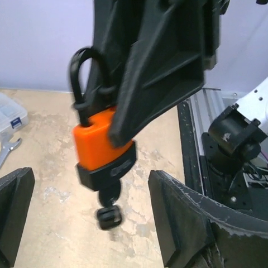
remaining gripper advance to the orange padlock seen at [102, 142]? It's 1.1 cm.
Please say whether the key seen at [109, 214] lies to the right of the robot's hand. Yep.
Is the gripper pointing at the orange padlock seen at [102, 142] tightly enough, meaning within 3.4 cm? Yep.
